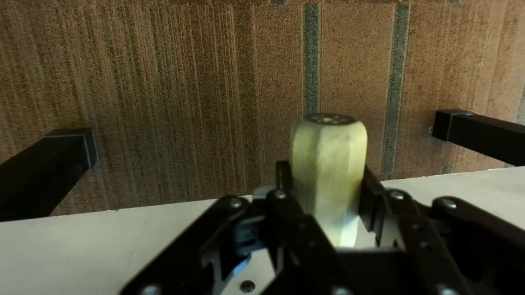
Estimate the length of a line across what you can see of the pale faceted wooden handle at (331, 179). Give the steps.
Real span ≈ 3.4 cm
Opposite edges: (292, 176), (362, 182)
Span in pixels = √((362 − 292)² + (182 − 176)²) = 70 px
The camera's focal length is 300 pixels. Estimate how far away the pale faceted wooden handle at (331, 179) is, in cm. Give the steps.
Distance from the camera = focal length × real span / span in pixels = 300 × 3.4 / 70 = 14.6 cm
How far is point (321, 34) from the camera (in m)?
0.96
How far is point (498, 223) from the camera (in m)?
0.11
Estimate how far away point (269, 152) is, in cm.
102.7
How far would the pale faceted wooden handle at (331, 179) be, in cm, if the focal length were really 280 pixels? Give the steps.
Distance from the camera = focal length × real span / span in pixels = 280 × 3.4 / 70 = 13.6 cm
